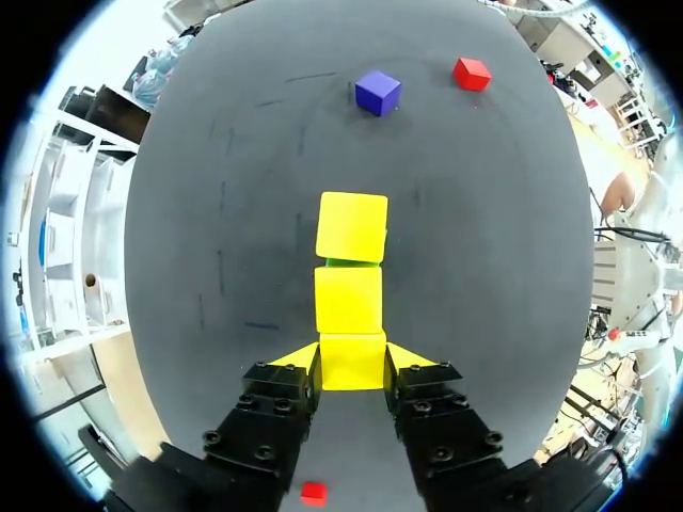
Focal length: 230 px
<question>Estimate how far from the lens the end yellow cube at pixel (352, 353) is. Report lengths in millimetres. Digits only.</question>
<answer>98</answer>
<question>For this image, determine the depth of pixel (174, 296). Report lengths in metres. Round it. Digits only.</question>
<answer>0.20</answer>
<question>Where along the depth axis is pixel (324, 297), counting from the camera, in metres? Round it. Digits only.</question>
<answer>0.10</answer>
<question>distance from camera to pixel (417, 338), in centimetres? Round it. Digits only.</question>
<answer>18</answer>
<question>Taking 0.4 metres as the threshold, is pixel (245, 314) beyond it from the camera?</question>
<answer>No</answer>
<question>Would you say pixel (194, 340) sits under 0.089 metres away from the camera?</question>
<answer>No</answer>
